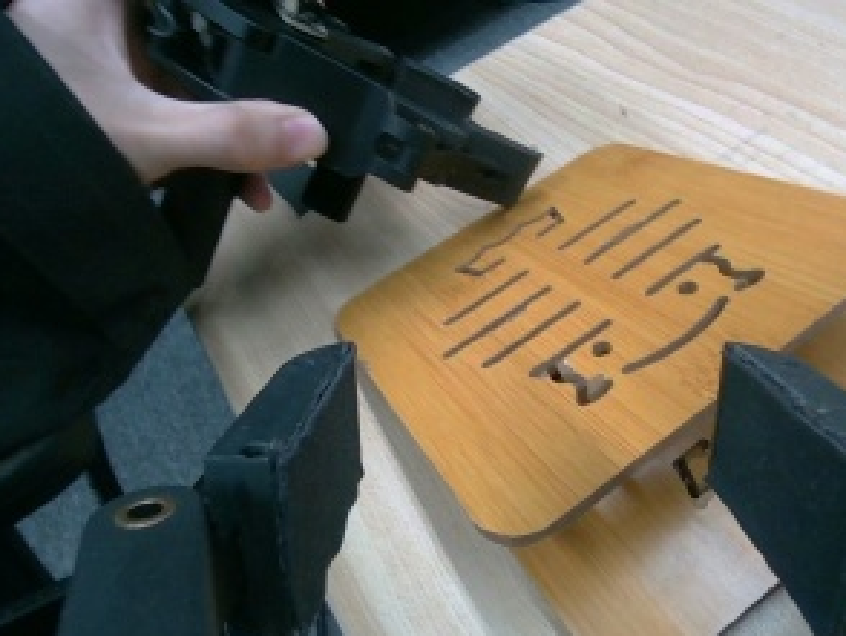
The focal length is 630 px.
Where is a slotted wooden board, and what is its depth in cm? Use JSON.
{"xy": [539, 338], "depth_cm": 18.4}
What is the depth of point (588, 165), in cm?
24.9
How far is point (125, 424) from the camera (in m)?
1.022
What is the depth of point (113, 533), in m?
0.061
